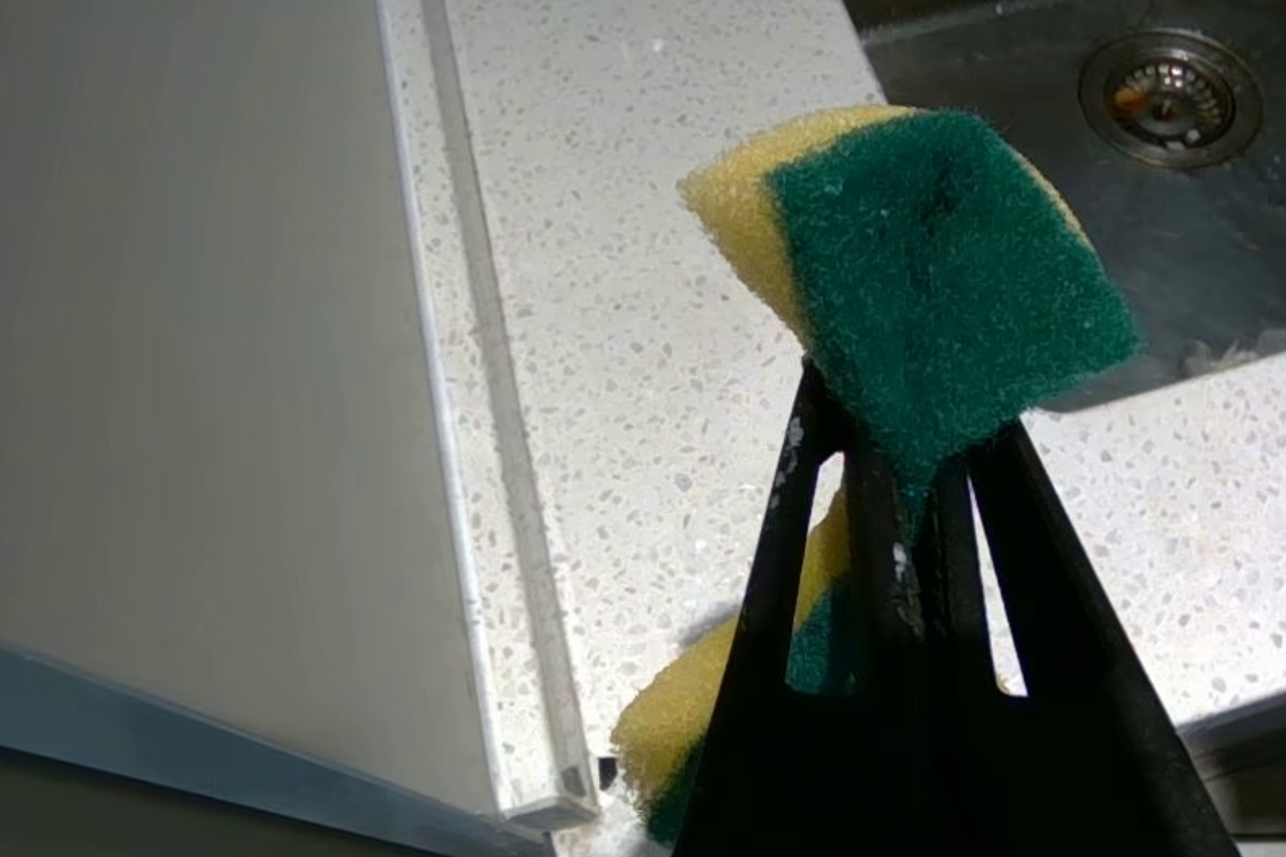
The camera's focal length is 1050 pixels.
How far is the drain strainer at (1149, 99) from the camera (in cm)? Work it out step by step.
True size ≈ 11.5 cm
Opposite edges: (1081, 99), (1260, 99)
Size in pixels = 1260 − 1081 = 179 px
Distance = focal length × true size / size in pixels = 1050 × 11.5 / 179 = 67.5 cm
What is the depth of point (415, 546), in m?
0.250
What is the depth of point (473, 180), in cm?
35.5
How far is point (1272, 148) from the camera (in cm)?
65.1
